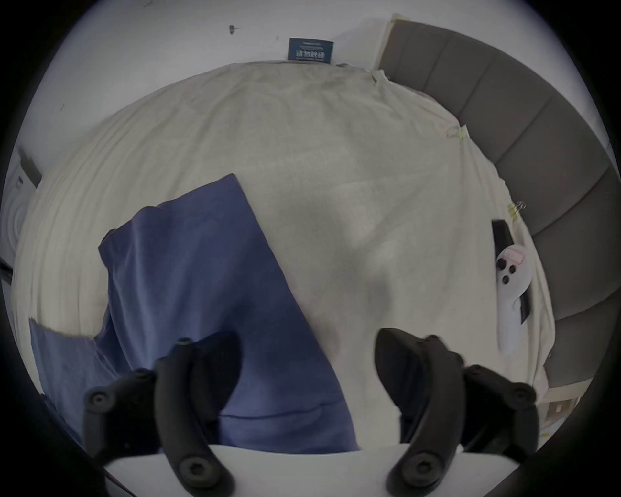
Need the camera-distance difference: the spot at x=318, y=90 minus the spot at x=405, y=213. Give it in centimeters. approx. 11.2 centimetres
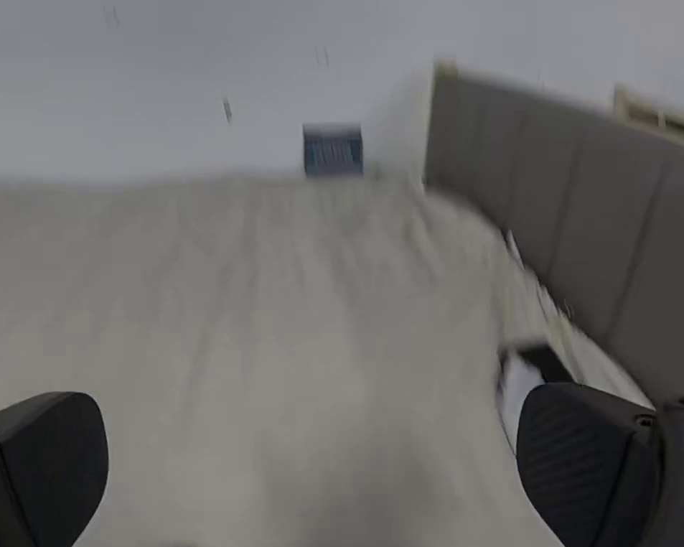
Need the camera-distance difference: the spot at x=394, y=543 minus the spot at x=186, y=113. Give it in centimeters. approx. -71.2 centimetres
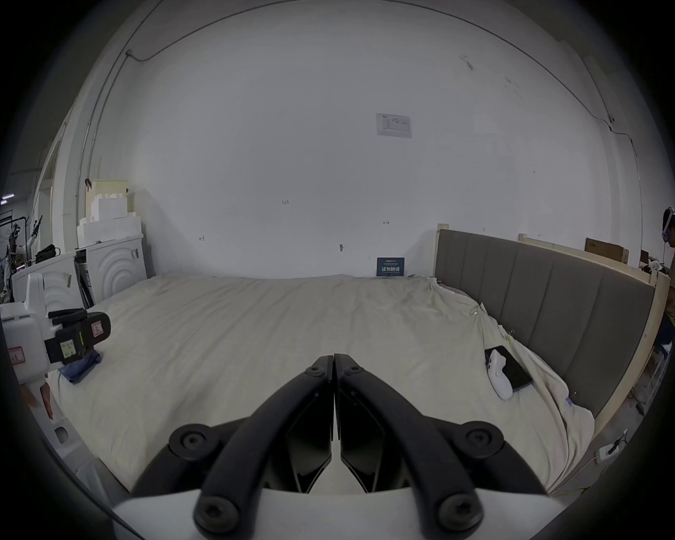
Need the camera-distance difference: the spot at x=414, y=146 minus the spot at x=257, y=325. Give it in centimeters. approx. 51.2 centimetres
